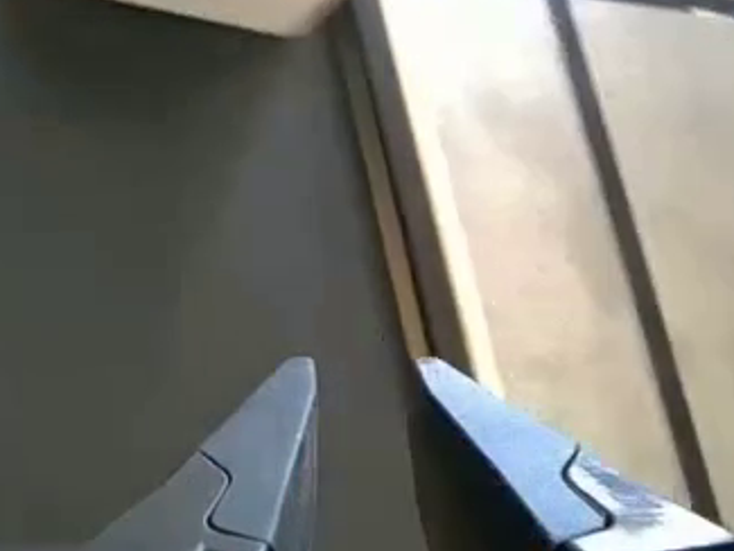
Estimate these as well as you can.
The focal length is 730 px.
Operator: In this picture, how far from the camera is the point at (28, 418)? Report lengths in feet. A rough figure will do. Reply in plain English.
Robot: From the viewpoint of this photo, the point at (28, 418) is 1 ft away.
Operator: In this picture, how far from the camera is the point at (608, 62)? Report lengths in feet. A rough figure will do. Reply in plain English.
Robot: From the viewpoint of this photo, the point at (608, 62) is 6 ft away.
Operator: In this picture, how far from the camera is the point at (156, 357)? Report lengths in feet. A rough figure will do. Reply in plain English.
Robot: From the viewpoint of this photo, the point at (156, 357) is 1 ft away.
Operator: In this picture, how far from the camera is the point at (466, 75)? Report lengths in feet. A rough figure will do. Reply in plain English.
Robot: From the viewpoint of this photo, the point at (466, 75) is 5 ft away.
